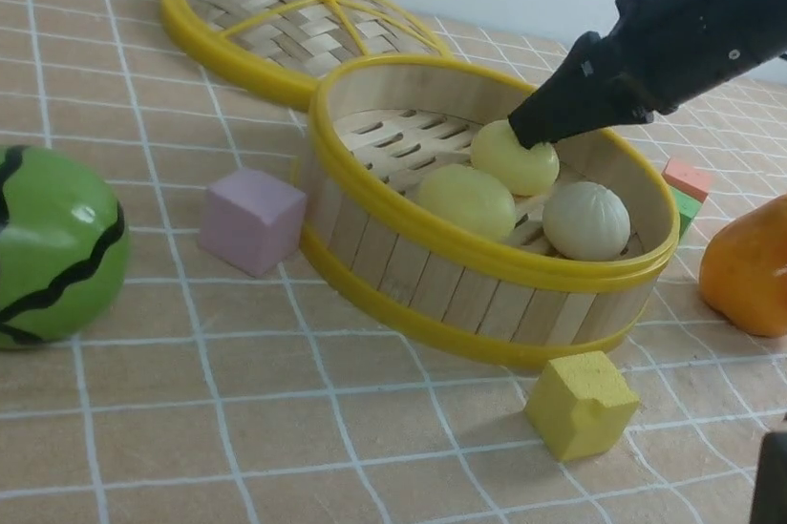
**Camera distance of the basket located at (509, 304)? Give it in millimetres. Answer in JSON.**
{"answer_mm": 419}

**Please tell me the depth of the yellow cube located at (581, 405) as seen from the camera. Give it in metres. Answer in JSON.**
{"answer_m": 0.389}

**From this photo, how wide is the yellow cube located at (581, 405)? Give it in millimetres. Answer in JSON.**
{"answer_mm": 47}

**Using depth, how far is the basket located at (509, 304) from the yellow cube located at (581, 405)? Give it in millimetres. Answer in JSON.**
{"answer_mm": 63}

